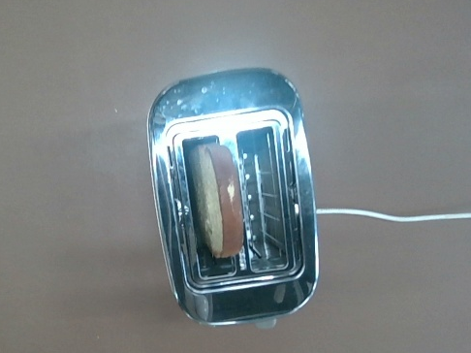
width of the toaster in scene = 6.1 inches
approx. length of the toaster = 9.7 inches
the bread distance from viewpoint = 12.7 inches
the toaster depth (from camera) = 13.8 inches
